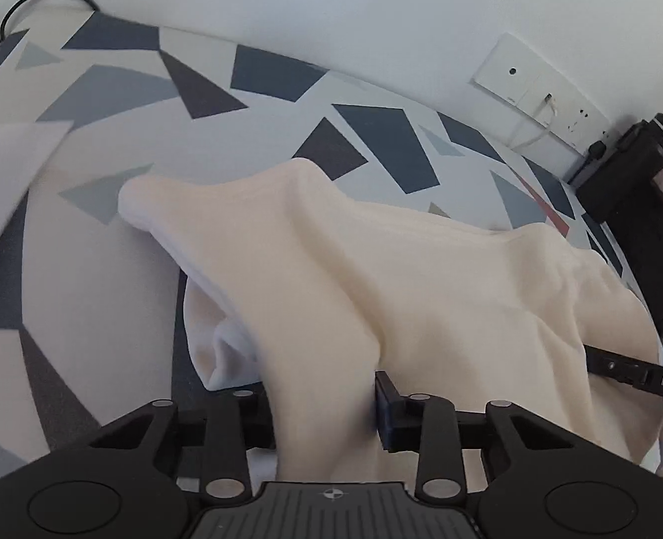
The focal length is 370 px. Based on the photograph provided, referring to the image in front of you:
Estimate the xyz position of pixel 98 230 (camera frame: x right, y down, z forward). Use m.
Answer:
(-0.128, -0.023, 0.174)

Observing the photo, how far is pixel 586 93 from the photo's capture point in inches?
17.44

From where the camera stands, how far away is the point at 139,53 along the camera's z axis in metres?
0.300

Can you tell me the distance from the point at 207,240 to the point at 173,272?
4.8 centimetres

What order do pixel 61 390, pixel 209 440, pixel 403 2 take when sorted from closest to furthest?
pixel 209 440 < pixel 61 390 < pixel 403 2

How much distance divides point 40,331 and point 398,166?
11.08 inches

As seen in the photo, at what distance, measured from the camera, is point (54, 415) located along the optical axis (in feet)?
0.372

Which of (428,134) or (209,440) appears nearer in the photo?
(209,440)

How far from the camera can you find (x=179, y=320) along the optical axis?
0.527 feet

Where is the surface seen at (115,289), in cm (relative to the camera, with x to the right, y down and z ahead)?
(-10.6, 0.8, 15.9)

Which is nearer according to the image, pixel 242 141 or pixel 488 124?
pixel 242 141

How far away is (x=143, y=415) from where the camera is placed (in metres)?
0.082

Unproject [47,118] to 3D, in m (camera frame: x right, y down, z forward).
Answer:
(-0.223, -0.124, 0.209)

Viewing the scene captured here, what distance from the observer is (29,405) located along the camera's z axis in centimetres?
11.0

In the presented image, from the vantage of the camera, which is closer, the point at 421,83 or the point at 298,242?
the point at 298,242

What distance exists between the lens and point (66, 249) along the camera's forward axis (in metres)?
0.160

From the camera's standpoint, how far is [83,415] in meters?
0.119

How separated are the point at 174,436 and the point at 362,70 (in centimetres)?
44.7

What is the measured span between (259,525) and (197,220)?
0.125m

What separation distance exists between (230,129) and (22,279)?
183mm

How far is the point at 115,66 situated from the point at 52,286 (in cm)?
25.8

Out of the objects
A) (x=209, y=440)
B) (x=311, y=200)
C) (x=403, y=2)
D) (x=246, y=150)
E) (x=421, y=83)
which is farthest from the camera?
(x=421, y=83)

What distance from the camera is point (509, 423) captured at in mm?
79
